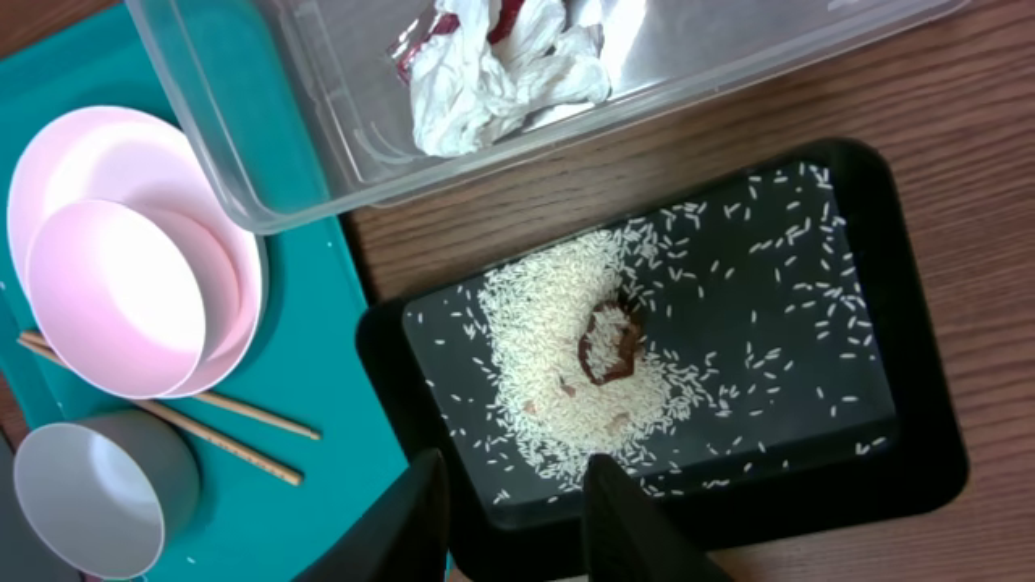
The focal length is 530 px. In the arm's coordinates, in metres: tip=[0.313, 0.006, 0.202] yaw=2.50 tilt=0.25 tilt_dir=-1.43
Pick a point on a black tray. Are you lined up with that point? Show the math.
Black tray: pixel (814, 487)
Where the gripper would land: (580, 260)
Error right in the picture ≈ 0.134 m
Error up in the picture ≈ -0.119 m
Picture right, in the arm's axes = (cos(yaw), sin(yaw)) = (cos(2.50), sin(2.50)) = (-0.801, 0.598)
Picture up, in the arm's axes = (-sin(yaw), cos(yaw)) = (-0.598, -0.801)
Move = error right × picture right + error up × picture up = 0.134 × (-0.801, 0.598) + (-0.119) × (-0.598, -0.801) = (-0.036, 0.175) m
Target = tip + move = (0.313, 0.006) + (-0.036, 0.175) = (0.277, 0.181) m
Length of the move = √((-0.036)² + 0.175²) = 0.179 m
Lined up (within 0.02 m)? 0.179 ≥ 0.02, so no
